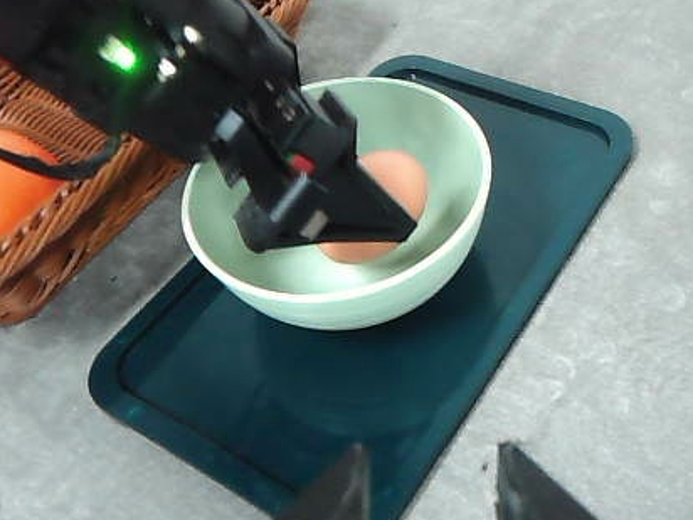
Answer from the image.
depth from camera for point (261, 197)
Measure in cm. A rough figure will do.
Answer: approximately 28 cm
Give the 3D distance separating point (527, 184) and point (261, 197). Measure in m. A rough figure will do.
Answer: approximately 0.17 m
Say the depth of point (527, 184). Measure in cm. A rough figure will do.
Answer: approximately 39 cm
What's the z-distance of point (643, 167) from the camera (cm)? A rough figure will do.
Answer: approximately 38 cm
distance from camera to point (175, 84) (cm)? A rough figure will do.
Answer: approximately 26 cm
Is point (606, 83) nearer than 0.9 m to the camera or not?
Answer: yes
